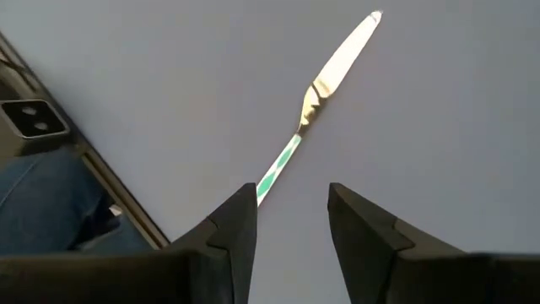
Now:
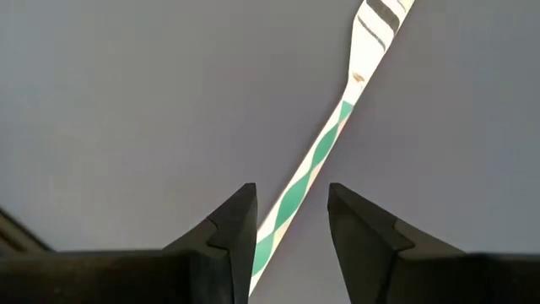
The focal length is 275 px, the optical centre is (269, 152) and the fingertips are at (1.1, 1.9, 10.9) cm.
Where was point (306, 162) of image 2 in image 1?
[273, 166]
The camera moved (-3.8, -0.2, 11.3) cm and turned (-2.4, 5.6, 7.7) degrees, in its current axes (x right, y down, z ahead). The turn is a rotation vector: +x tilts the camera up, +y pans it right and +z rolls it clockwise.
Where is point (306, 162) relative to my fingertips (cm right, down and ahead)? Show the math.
Match in image 1: (273, 166)
Lens distortion: small
Without the rotation = (273, 166) rotated by (2.4, -5.6, -7.7) degrees = (247, 156)
Disparity in x = 247 - 306 = -59 px
Pixels from centre = 247 - 269 = -22 px
Depth = (focal length × move right - pixels from centre × move ahead) / disparity = (275 × (-3.8) - (-22) × 11.3) / (-59) = (-1045 - (-248.6)) / (-59) = -796.4 / (-59) = 13.5 cm
Right of the camera = (x - centre x) × depth / focal length = (306 - 269) × 13.5 / 275 = 1.8 cm
Down from the camera = (y - centre y) × depth / focal length = (162 - 152) × 13.5 / 275 = 0.5 cm
From the fingertips = (right, down, depth) - fingertips = (1.8, 0.5, 13.5) - (1.1, 1.9, 10.9) = (0.7, -1.4, 2.6) cm
Would the fingertips close on that exact spot? no
